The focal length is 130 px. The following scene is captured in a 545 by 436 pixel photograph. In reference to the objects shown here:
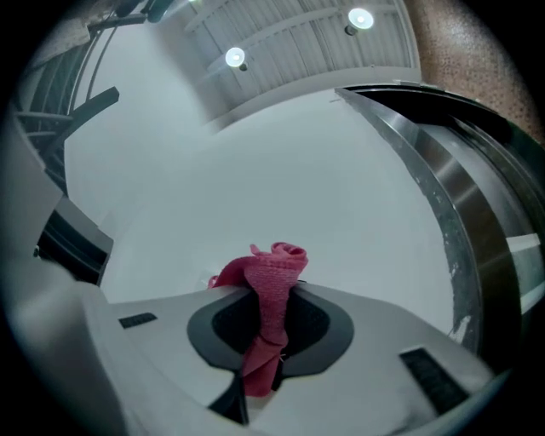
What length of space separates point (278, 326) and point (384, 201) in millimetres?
178

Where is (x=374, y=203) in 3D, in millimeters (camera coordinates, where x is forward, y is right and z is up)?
(136, 127, 14)

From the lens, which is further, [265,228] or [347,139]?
[347,139]

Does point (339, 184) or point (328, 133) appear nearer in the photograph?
point (339, 184)

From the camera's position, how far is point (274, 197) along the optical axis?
0.215 m

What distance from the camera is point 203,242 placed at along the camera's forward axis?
0.216 m

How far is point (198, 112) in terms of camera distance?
2.542m

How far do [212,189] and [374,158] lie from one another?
1.289 ft

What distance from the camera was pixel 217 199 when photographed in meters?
0.294

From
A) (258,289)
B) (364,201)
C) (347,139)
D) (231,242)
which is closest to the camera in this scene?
(258,289)

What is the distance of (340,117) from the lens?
377mm

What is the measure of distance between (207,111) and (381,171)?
4291 millimetres

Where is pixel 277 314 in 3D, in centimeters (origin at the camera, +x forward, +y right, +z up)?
(8.0, 0.3, -7.3)

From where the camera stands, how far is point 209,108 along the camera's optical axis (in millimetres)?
2791

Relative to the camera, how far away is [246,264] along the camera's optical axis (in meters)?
0.086

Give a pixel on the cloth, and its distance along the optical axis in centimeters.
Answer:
(267, 298), 8.0 centimeters

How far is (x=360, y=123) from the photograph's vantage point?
293mm

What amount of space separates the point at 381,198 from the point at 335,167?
3.95 inches
